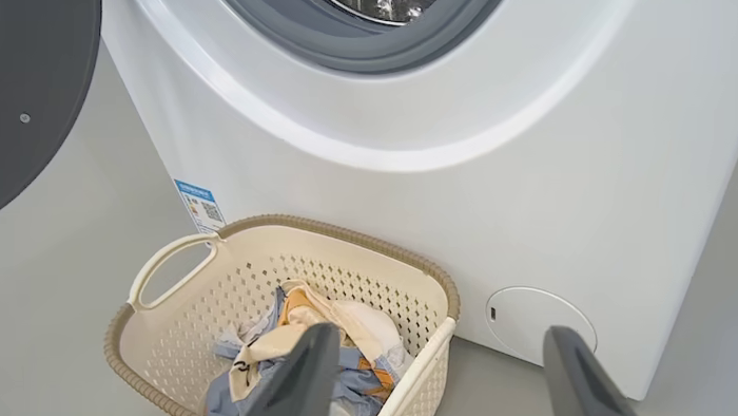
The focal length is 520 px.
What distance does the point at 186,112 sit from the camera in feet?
1.779

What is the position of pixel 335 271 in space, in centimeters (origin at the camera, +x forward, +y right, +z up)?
(53.3, -3.3, -6.6)

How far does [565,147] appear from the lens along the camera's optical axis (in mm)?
324

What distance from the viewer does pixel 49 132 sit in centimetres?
46.2

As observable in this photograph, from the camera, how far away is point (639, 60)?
270 millimetres

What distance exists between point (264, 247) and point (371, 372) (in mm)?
176

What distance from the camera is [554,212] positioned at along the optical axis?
356 mm

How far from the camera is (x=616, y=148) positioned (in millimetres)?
304

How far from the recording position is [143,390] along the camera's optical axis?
39.5 cm

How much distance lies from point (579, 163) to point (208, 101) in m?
0.344

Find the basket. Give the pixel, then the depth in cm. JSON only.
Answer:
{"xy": [171, 361], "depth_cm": 48.8}

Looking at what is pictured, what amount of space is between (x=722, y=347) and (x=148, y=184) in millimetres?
841

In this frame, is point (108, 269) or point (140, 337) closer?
point (140, 337)

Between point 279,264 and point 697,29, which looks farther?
point 279,264

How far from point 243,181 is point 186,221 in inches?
10.55

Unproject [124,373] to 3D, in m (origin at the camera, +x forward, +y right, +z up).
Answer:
(0.408, -0.186, -0.127)

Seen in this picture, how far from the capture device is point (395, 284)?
487 mm

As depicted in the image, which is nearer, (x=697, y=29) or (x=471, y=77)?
(x=697, y=29)
